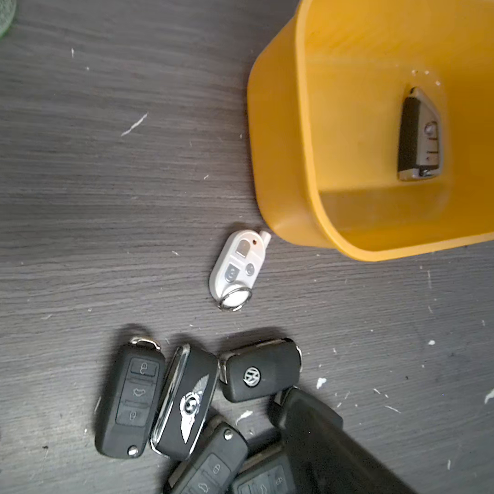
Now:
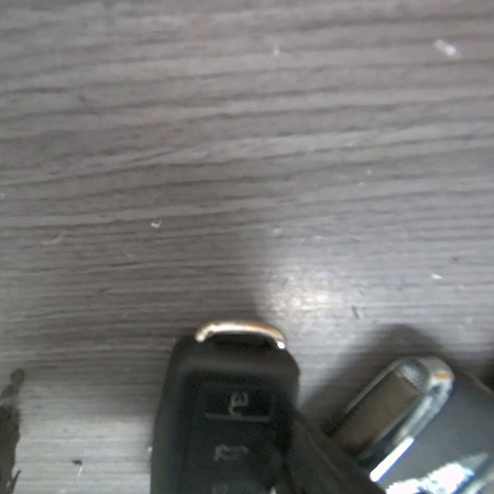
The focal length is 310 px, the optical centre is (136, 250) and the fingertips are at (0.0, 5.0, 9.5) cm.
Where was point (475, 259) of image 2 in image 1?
[201, 318]
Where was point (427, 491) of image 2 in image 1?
[193, 397]
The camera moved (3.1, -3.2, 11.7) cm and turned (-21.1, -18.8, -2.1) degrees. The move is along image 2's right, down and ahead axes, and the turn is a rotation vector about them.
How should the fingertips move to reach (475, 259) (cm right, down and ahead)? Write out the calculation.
Same point in image 1: (201, 318)
Lens distortion: small
Without the rotation = (201, 318) rotated by (21.1, 18.8, 2.1) degrees = (318, 207)
Parallax in x = 318 - 475 = -157 px
Pixels from centre = 318 - 136 = 182 px
Depth = (focal length * move right - pixels from centre * move ahead) / parallax = (310 * 3.1 - 182 * 11.7) / (-157) = (961 - 2129.4) / (-157) = -1168.4 / (-157) = 7.4 cm
Right of the camera = (x - centre x) * depth / focal length = (475 - 136) * 7.4 / 310 = 8.1 cm
Down from the camera = (y - centre y) * depth / focal length = (259 - 250) * 7.4 / 310 = 0.2 cm
From the fingertips = (right, down, depth) - fingertips = (8.1, 0.2, 7.4) - (0.0, 5.0, 9.5) = (8.1, -4.8, -2.1) cm
Between the fingers? no
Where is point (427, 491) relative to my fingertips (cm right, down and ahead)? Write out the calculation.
Same point in image 1: (193, 397)
Lens distortion: small
Without the rotation = (193, 397) rotated by (21.1, 18.8, 2.1) degrees = (294, 285)
Parallax in y = 285 - 491 = -206 px
Pixels from centre = 285 - 250 = 35 px
Depth = (focal length * move down - pixels from centre * move ahead) / parallax = (310 * (-3.2) - 35 * 11.7) / (-206) = (-992 - 409.5) / (-206) = -1401.5 / (-206) = 6.8 cm
Right of the camera ~ 6.4 cm
Down from the camera ~ 5.0 cm
From the fingertips = (right, down, depth) - fingertips = (6.4, 5.0, 6.8) - (0.0, 5.0, 9.5) = (6.4, 0.0, -2.7) cm
Between the fingers? no
